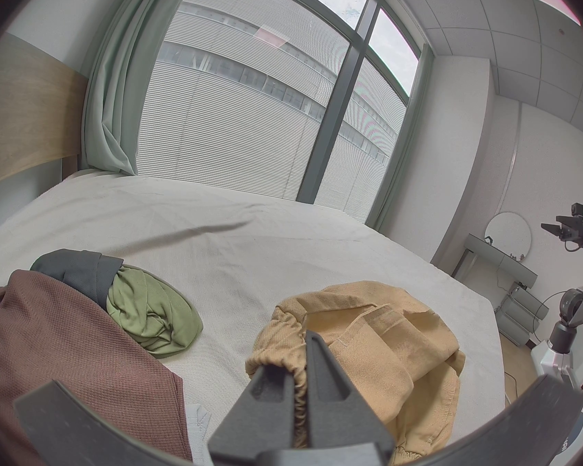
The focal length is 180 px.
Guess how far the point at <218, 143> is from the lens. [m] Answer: The camera depth at the point at <218, 143> is 1.027 m.
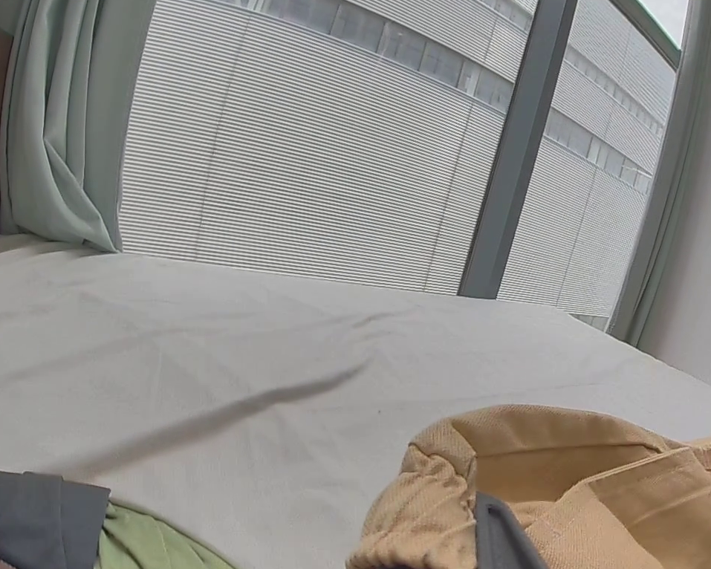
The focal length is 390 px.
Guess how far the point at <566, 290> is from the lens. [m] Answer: The camera depth at the point at <566, 290> is 1.656 m.
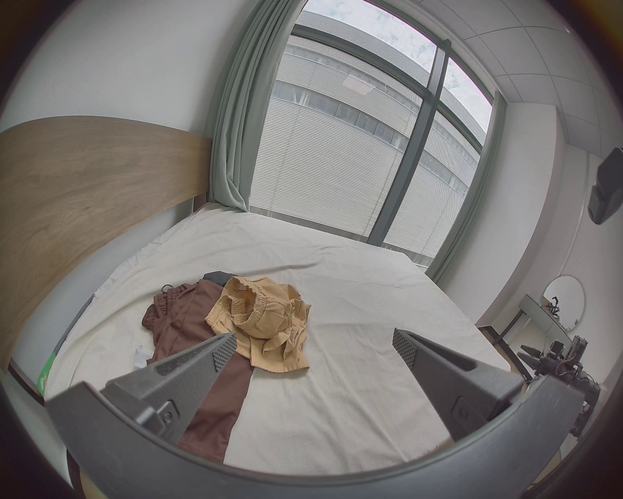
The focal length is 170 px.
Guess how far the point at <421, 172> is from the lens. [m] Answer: The camera depth at the point at <421, 172> is 1.388 m.
